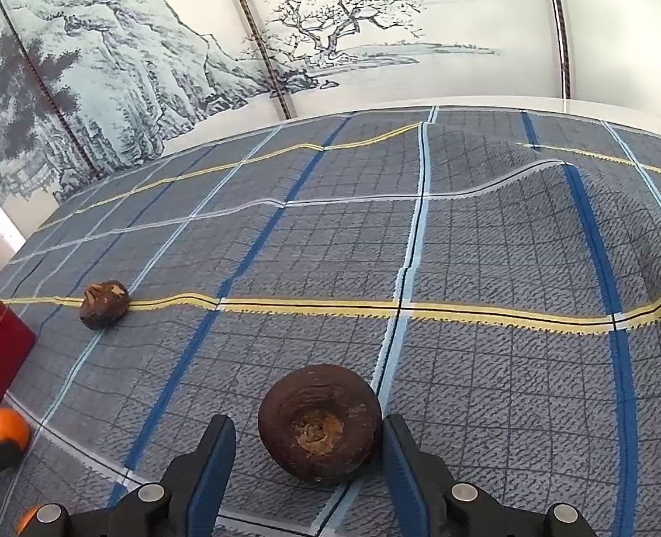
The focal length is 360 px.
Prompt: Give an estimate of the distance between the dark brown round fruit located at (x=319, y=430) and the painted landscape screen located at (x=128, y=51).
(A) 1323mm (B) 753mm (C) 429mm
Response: B

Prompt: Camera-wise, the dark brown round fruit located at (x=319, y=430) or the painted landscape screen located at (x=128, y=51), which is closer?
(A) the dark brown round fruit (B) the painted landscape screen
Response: A

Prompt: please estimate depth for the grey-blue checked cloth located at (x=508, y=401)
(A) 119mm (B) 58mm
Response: A

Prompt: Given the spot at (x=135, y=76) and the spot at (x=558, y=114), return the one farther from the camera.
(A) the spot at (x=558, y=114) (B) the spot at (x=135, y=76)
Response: B

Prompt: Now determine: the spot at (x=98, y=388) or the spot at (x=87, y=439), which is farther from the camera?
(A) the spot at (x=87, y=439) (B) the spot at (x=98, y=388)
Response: B

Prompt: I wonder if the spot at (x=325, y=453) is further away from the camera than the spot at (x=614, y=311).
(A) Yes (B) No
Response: B

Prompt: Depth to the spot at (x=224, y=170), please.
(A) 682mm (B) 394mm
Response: B

